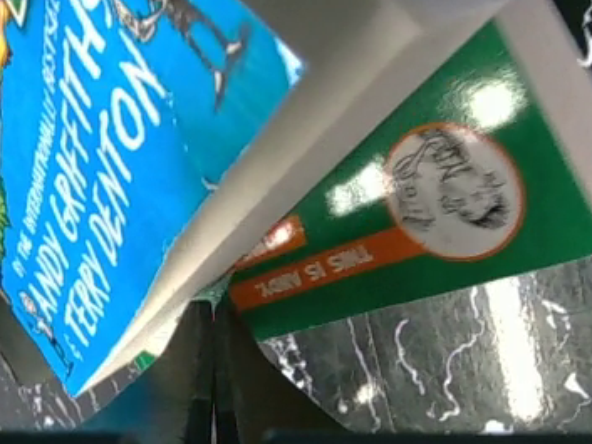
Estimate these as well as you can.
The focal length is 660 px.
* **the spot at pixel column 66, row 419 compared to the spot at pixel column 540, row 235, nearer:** spot at pixel column 540, row 235
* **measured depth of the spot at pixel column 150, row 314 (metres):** 0.127
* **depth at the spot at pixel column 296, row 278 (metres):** 0.132
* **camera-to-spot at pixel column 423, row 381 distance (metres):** 0.327
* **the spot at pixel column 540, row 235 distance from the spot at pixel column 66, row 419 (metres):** 0.541
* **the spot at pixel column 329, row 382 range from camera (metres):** 0.362
